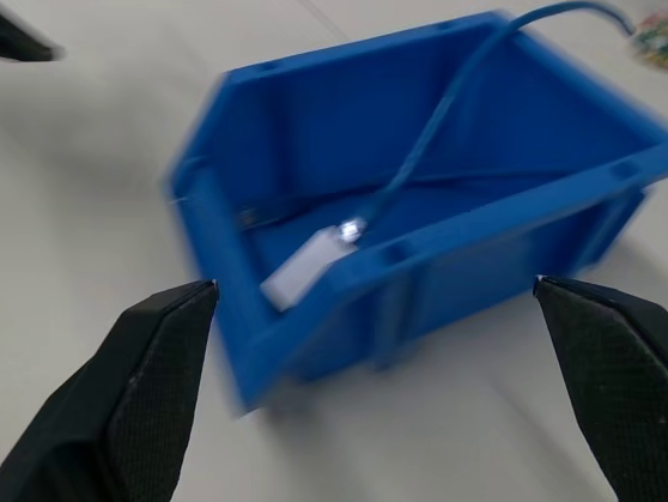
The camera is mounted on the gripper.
Measure point 547,74 to point 256,224, straight line. (Unit: meters) Number only.

0.15

For point 186,330 and point 547,74, whose distance to the camera is larger?

point 547,74

What's the camera's distance to point 636,300 in meters? Number only.

0.08

Distance from point 347,434 to point 381,367 in meters? Number only.

0.03

Tell me the distance from the camera to point 256,224. (Unit: meters) Number only.

0.24

How far apart are point 636,300 and point 186,330 in real space, point to point in meters? Number only.

0.08

Give the depth of point 180,370 relative to the camera. (Unit: meters) Number only.

0.08

please estimate depth for point 347,434
(Unit: meters) Number only.

0.18

